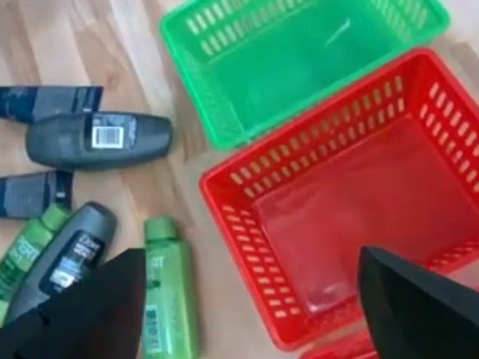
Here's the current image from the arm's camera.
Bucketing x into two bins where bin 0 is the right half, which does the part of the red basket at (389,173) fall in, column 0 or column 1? column 0
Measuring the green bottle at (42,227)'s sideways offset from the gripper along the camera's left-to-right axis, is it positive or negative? negative
